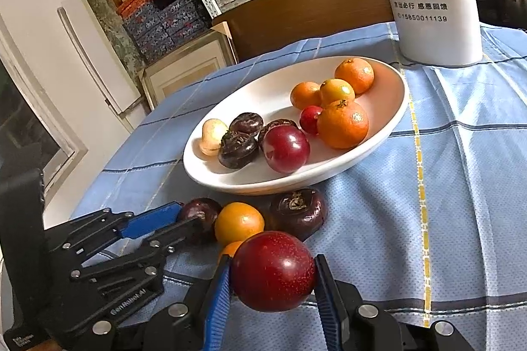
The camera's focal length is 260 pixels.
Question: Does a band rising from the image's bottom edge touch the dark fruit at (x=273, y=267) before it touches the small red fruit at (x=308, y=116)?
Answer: yes

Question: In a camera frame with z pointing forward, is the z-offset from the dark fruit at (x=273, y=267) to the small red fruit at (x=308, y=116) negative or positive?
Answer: positive

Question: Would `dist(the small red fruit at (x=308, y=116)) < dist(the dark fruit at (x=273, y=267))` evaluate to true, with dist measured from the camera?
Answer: no

